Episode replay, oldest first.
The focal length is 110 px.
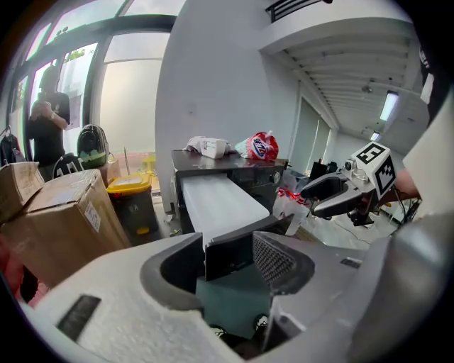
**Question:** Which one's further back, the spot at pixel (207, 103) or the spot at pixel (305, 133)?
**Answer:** spot at pixel (305, 133)

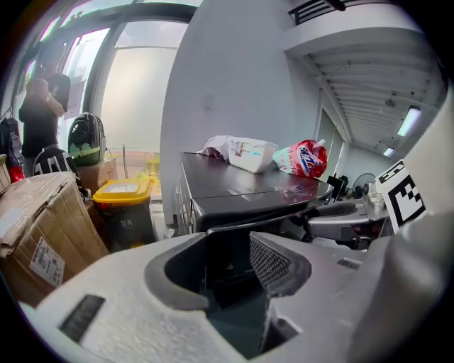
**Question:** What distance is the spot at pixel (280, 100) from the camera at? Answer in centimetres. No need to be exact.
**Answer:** 106

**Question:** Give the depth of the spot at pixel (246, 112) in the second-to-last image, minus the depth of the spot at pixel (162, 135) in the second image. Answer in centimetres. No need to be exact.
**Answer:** 53

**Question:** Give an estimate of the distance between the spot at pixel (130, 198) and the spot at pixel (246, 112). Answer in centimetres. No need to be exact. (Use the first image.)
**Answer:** 159

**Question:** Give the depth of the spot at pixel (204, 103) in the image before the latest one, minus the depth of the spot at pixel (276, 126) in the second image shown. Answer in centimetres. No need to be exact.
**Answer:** -16

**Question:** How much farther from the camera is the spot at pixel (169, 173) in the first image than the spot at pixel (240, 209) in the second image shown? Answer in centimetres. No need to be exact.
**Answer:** 98

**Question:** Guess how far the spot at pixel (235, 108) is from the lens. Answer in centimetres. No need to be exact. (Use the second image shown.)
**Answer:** 91

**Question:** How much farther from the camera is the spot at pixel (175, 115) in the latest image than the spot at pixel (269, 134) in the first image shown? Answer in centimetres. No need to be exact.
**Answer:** 13

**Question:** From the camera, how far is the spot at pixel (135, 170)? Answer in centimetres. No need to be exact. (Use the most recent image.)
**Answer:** 98

